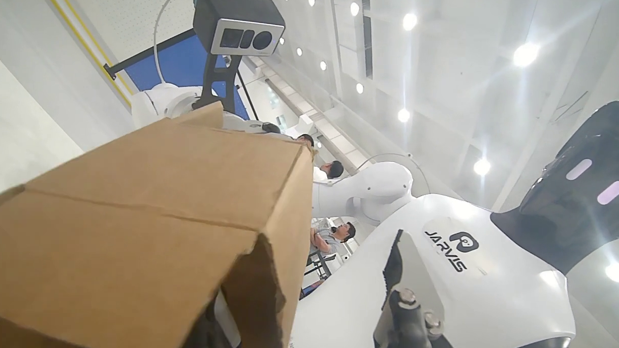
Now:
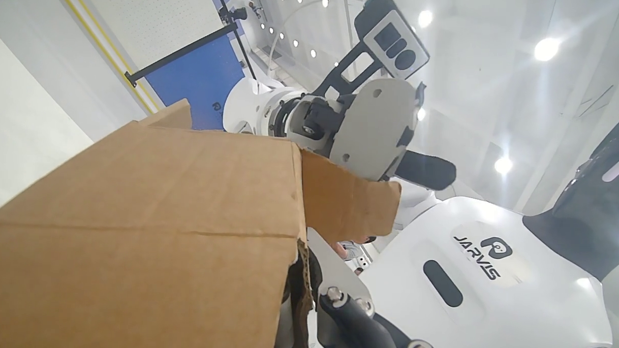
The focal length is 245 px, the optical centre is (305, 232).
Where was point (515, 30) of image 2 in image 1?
[495, 35]
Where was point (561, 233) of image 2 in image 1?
[527, 228]
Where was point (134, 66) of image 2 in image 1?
[114, 59]
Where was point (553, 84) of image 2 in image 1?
[530, 89]
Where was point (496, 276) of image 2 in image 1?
[462, 269]
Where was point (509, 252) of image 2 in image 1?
[475, 246]
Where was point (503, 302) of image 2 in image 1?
[469, 293]
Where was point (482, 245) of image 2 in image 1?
[450, 239]
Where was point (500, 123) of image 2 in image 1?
[479, 126]
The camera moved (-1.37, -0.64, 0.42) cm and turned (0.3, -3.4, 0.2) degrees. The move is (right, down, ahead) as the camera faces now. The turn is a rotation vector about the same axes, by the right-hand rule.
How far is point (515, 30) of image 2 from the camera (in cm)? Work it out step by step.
In image 1: (495, 35)
Lens distortion: too large to triangulate
Depth ≈ 293.6 cm
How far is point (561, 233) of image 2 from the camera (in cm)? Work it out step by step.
In image 1: (527, 228)
Lens distortion: too large to triangulate
Depth ≈ 32.9 cm
